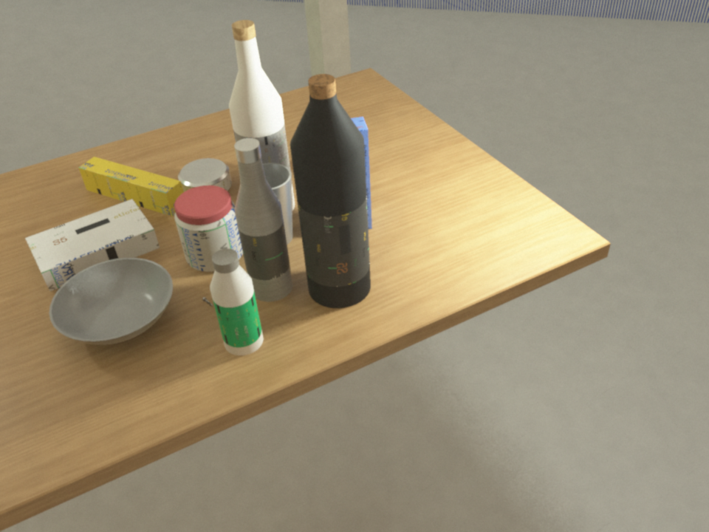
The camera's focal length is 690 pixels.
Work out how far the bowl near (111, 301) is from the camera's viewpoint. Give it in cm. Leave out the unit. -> 95.8
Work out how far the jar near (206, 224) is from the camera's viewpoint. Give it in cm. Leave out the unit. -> 94.5
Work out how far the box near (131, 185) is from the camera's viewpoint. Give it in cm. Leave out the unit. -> 110.9
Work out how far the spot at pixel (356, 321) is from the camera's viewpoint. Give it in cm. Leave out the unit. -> 91.1
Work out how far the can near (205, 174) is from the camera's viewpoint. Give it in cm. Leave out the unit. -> 113.5
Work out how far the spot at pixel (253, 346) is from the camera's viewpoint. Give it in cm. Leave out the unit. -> 87.3
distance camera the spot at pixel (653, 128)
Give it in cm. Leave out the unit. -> 282.6
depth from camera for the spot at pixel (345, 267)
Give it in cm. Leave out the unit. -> 88.5
